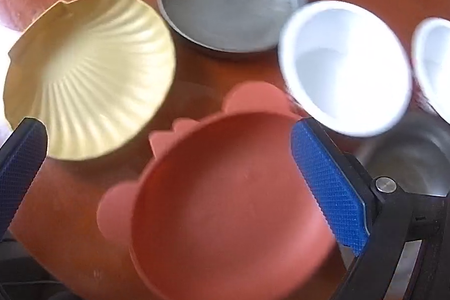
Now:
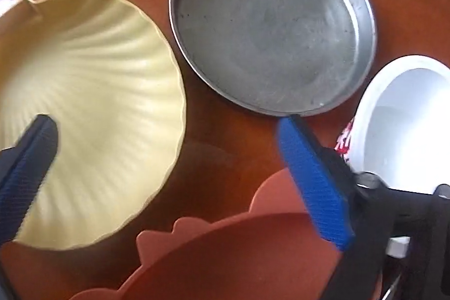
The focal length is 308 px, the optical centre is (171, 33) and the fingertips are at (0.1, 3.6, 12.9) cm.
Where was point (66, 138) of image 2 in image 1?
[94, 89]
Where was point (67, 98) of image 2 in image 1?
[93, 64]
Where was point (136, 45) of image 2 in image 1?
[140, 23]
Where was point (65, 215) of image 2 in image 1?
[96, 136]
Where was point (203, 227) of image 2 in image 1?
[194, 125]
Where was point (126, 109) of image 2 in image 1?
[136, 65]
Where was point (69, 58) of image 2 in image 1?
[93, 39]
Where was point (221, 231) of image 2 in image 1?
[207, 128]
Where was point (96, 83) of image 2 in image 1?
[113, 51]
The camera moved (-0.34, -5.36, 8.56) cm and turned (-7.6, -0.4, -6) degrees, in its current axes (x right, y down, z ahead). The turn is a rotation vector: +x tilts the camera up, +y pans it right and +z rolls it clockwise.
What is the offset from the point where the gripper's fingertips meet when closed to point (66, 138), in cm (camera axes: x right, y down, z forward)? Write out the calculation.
In image 1: (94, 89)
Lens distortion: too large to triangulate
Estimated depth: about 16.1 cm
Right of the camera: about -6.0 cm
Down from the camera: about 6.0 cm
Offset = (right, down, depth) - fingertips = (-6.0, 6.0, 16.1) - (0.1, 3.6, 12.9) = (-6.1, 2.4, 3.2) cm
Between the fingers? no
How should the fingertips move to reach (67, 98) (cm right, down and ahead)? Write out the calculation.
In image 1: (93, 64)
Lens distortion: small
Without the rotation = (93, 64) rotated by (7.6, 0.4, 6) degrees = (95, 15)
Parallax in y = 15 - 98 = -83 px
Pixels from centre = 15 - 33 = -18 px
Depth = (focal length * move down - pixels from centre * move ahead) / parallax = (308 * (-5.36) - (-18) * 8.56) / (-83) = (-1650.88 - (-154.08)) / (-83) = -1496.8 / (-83) = 18.0 cm
Right of the camera: about -6.5 cm
Down from the camera: about 4.0 cm
Offset = (right, down, depth) - fingertips = (-6.5, 4.0, 18.0) - (0.1, 3.6, 12.9) = (-6.6, 0.4, 5.1) cm
Between the fingers? no
